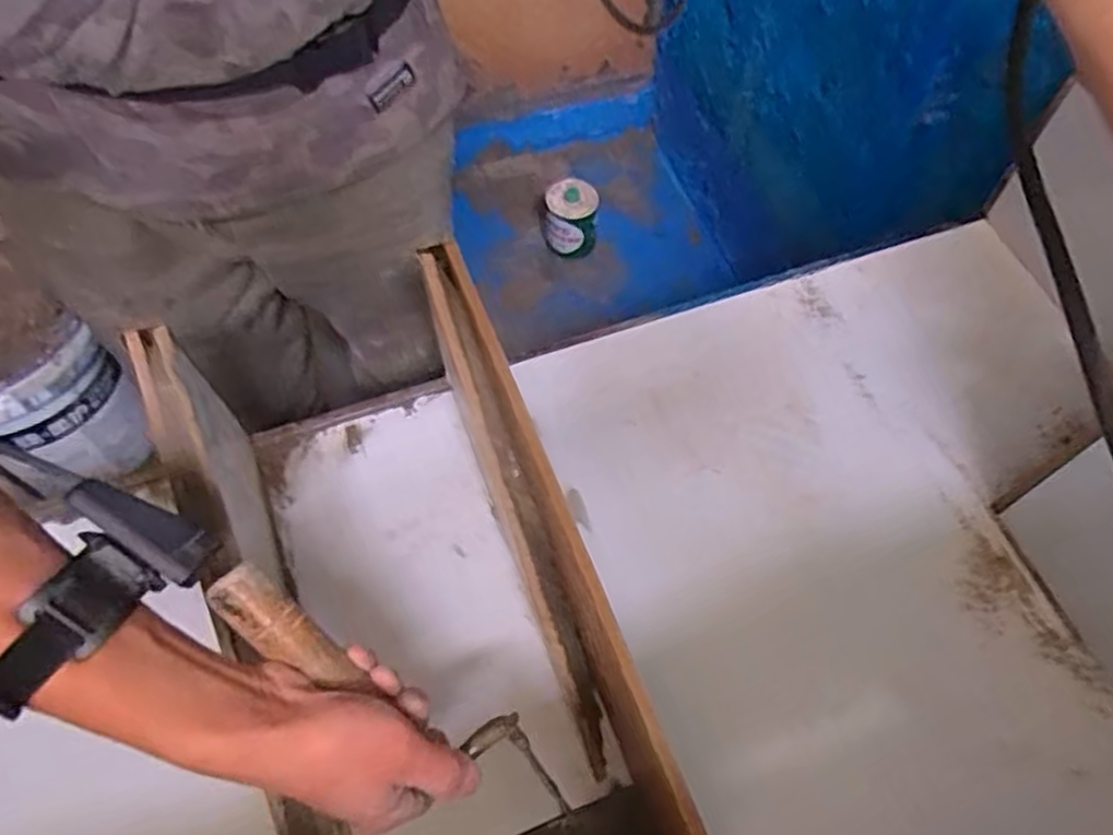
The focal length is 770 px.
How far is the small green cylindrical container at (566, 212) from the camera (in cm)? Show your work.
Edges: (570, 176), (570, 258)
Actual span ≈ 16.0 cm
Span in pixels = 258 - 176 = 82 px
Distance = focal length × actual span / span in pixels = 770 × 16.0 / 82 = 150.2 cm
